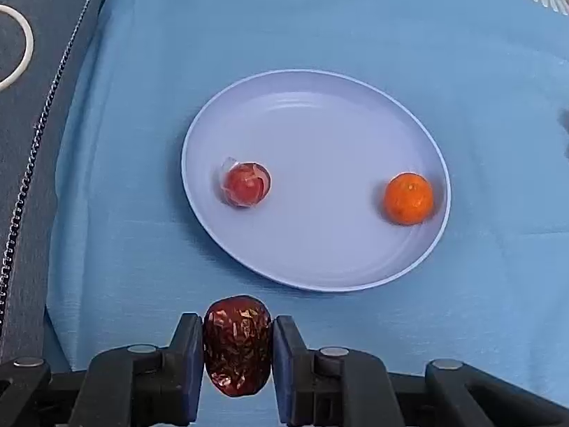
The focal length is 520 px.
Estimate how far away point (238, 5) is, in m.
0.516
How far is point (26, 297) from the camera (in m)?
0.290
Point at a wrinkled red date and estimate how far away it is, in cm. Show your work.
Location: (237, 344)
Edge pixels: (237, 295), (237, 397)
Apparent span = 397 - 295 = 102 px
Physical span ≈ 2.9 cm
Depth = focal length * physical span / apparent span = 520 * 2.9 / 102 = 14.8 cm
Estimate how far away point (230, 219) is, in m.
0.364
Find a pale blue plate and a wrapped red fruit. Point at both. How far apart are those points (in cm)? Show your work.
Pale blue plate: at (324, 251), depth ≈ 35.7 cm
Wrapped red fruit: at (247, 184), depth ≈ 35.9 cm
Gap across the image ≈ 7.2 cm
Depth gap = 35.9 - 35.7 = 0.2 cm
Straight-line distance = sqrt(gap across the image^2 + depth gap^2) = sqrt(7.2^2 + 0.2^2) = 7.2 cm
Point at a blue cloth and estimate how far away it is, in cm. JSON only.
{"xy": [498, 49], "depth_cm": 50.5}
